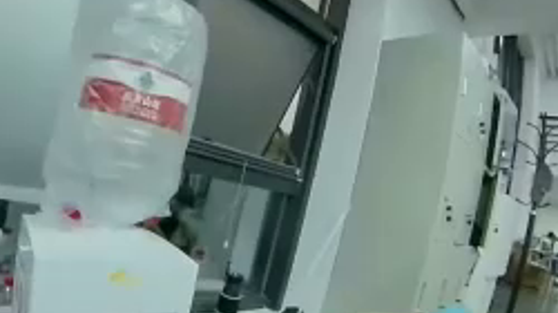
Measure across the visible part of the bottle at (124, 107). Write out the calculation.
Real size ≈ 23.1 cm
Endpoints: (63, 95), (190, 122)
Size in pixels = sqrt((190 - 63)^2 + (122 - 95)^2) = 130 px
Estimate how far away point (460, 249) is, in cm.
149.1
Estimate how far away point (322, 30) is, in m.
1.622
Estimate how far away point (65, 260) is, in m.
0.463
